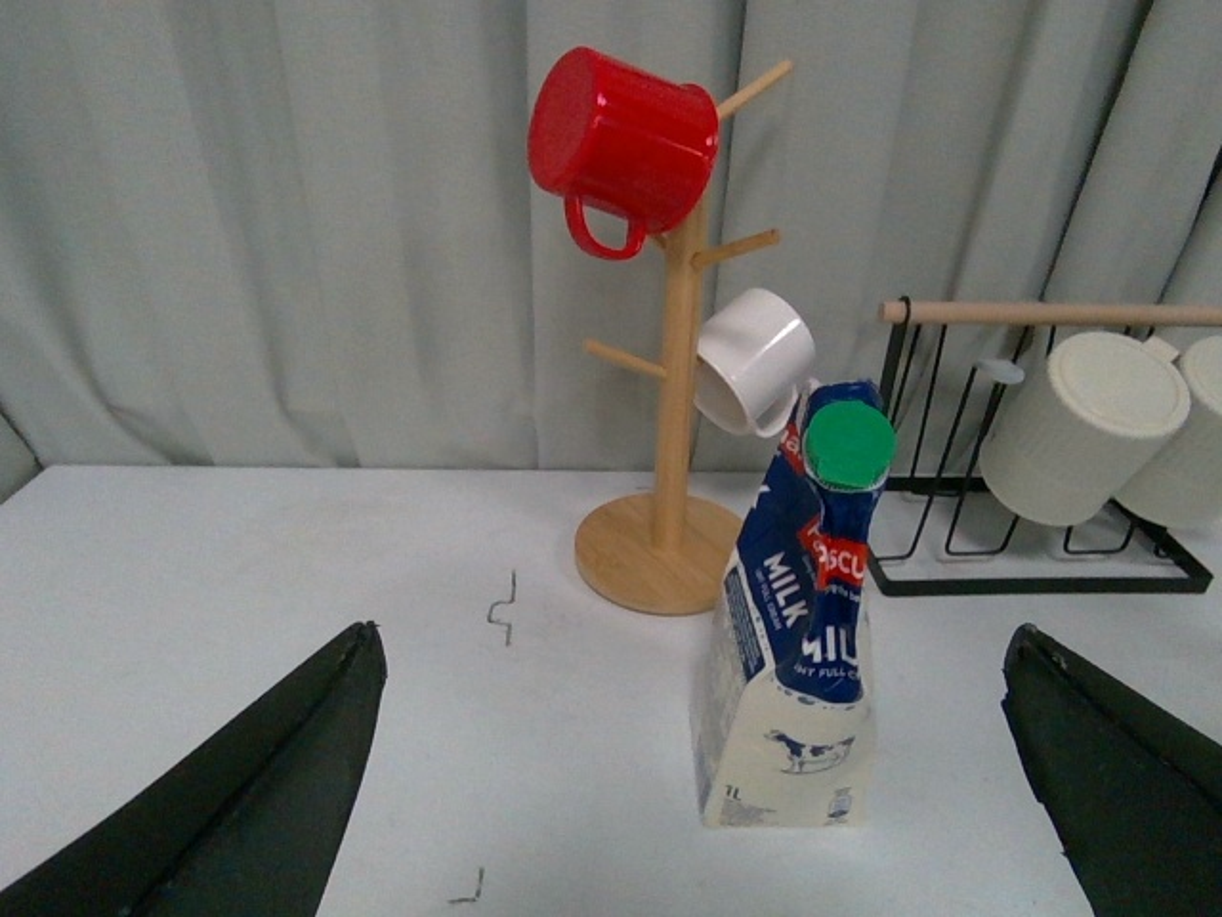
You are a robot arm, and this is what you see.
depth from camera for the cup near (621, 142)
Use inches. roughly 14 in
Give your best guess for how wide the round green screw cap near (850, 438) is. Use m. roughly 0.03 m
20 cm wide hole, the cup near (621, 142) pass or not yes
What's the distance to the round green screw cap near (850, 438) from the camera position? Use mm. roughly 267 mm
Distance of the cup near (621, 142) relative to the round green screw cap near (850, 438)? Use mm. roughly 178 mm
